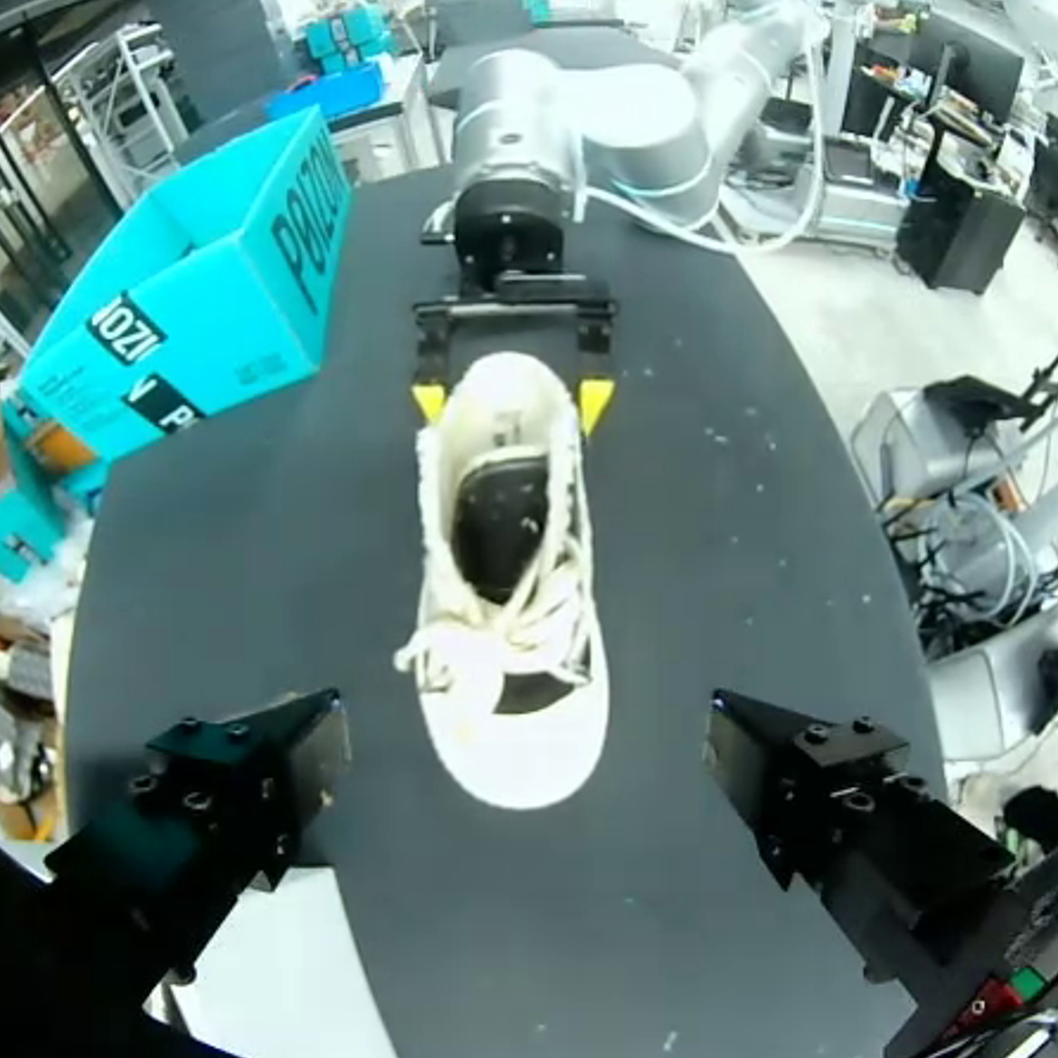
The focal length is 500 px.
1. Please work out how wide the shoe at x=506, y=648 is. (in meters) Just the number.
0.076
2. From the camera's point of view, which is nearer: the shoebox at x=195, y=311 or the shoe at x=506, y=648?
shoe
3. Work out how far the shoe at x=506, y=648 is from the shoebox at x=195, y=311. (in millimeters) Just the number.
339
